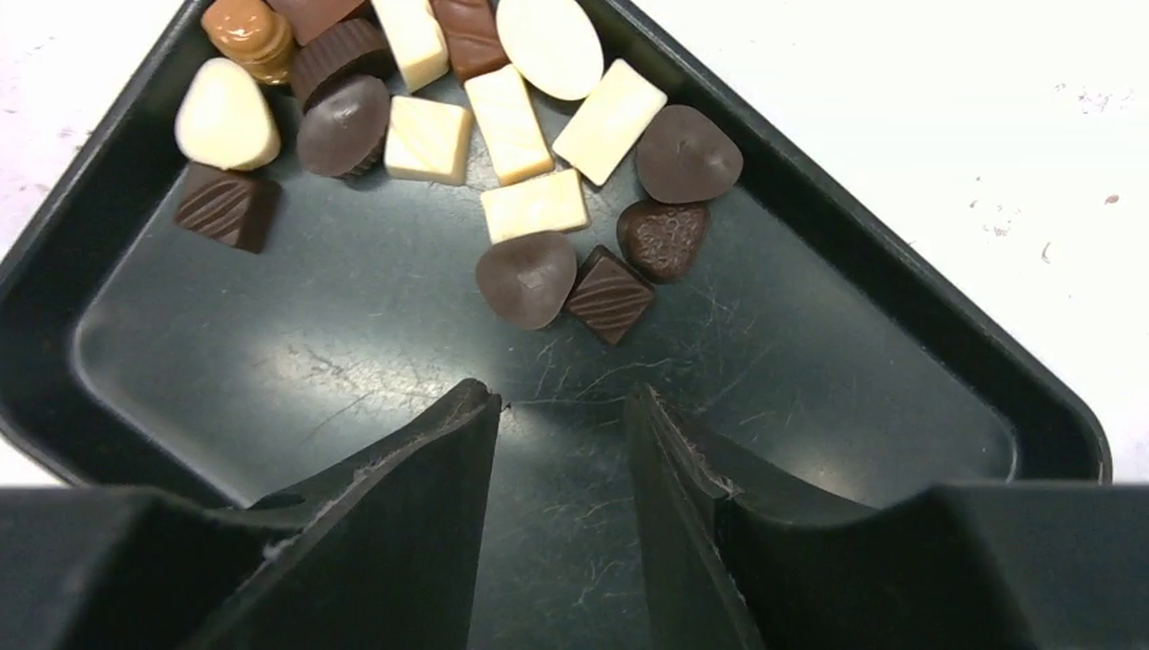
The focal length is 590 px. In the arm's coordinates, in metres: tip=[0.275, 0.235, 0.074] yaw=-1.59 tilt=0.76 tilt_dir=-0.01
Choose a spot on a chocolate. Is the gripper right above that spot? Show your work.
Chocolate: pixel (687, 155)
Where the gripper would land: (563, 353)
Error right in the picture: about 0.041 m
Error up in the picture: about 0.068 m
Picture right, in the arm's axes = (cos(yaw), sin(yaw)) = (cos(-1.59), sin(-1.59)) = (-0.019, -1.000)
Picture up, in the arm's axes = (-sin(yaw), cos(yaw)) = (1.000, -0.019)
Move = error right * picture right + error up * picture up = 0.041 * (-0.019, -1.000) + 0.068 * (1.000, -0.019) = (0.067, -0.042) m
Target = tip + move = (0.275, 0.235) + (0.067, -0.042) = (0.342, 0.193) m
Distance to move = sqrt(0.067^2 + (-0.042)^2) = 0.079 m
Lined up (within 0.02 m)? 0.079 >= 0.02, so no
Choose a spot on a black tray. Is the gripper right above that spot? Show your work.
Black tray: pixel (213, 364)
Where the gripper would land: (563, 353)
Error right in the picture: about -0.130 m
Error up in the picture: about -0.003 m
Picture right, in the arm's axes = (cos(yaw), sin(yaw)) = (cos(-1.59), sin(-1.59)) = (-0.019, -1.000)
Picture up, in the arm's axes = (-sin(yaw), cos(yaw)) = (1.000, -0.019)
Move = error right * picture right + error up * picture up = -0.130 * (-0.019, -1.000) + (-0.003) * (1.000, -0.019) = (-0.001, 0.130) m
Target = tip + move = (0.275, 0.235) + (-0.001, 0.130) = (0.274, 0.365) m
Distance to move = sqrt((-0.001)^2 + 0.130^2) = 0.130 m
Lined up (within 0.02 m)? 0.130 >= 0.02, so no
